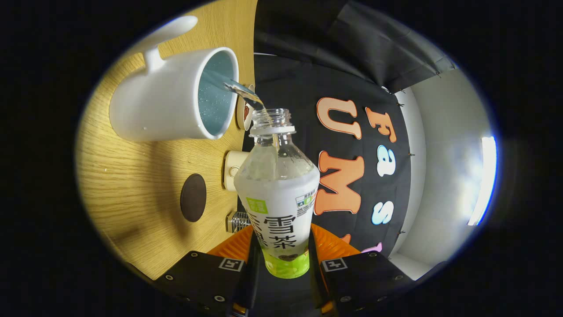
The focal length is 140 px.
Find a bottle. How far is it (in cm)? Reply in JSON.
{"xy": [278, 175], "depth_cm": 7.6}
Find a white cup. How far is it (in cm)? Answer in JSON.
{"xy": [186, 101], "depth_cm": 4.0}
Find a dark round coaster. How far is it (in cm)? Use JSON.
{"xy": [188, 198], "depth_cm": 18.2}
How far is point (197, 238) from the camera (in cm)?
19.5
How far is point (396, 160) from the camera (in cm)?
86.1
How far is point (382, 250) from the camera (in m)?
0.713
